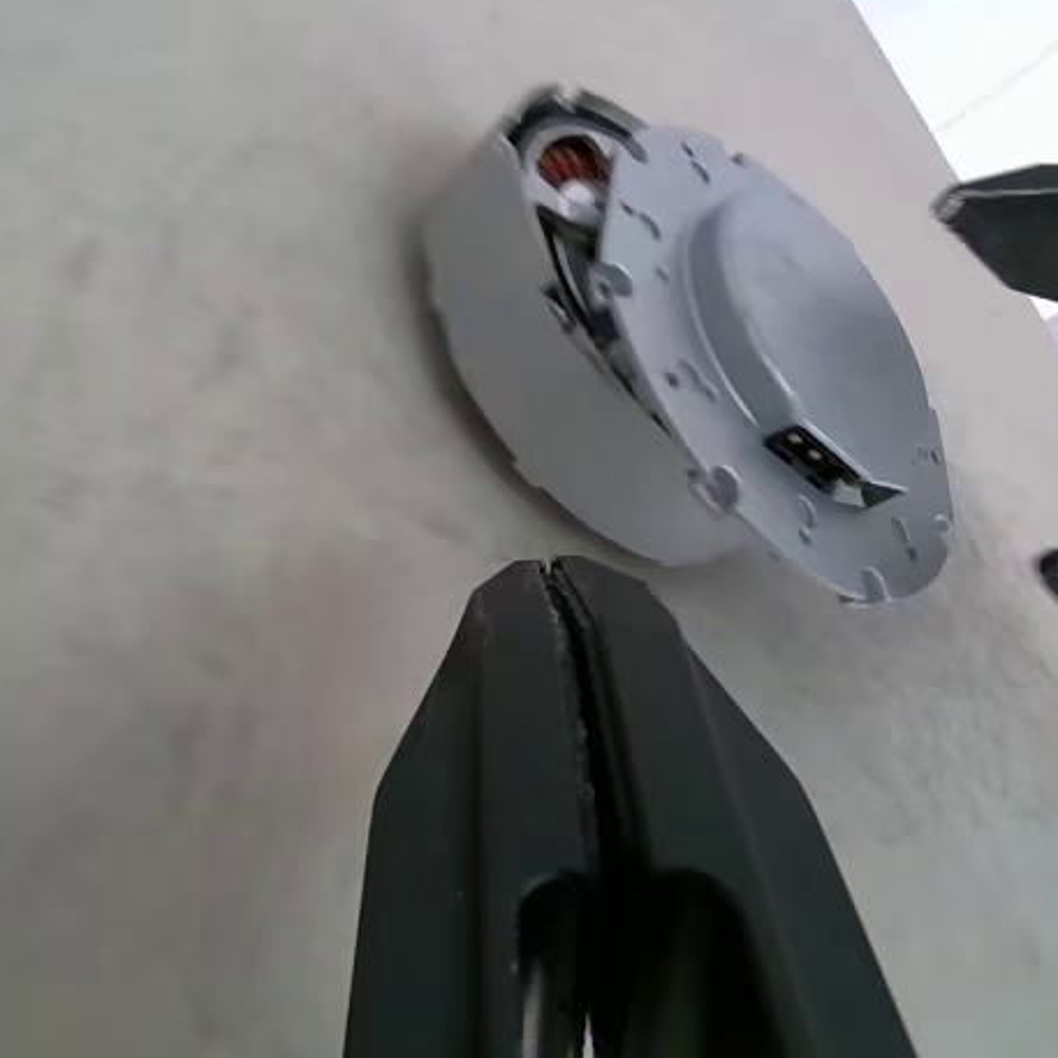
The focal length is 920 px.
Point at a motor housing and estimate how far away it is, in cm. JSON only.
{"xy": [485, 332], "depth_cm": 16.7}
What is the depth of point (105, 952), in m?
0.096
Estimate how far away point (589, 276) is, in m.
0.157
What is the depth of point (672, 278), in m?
0.163
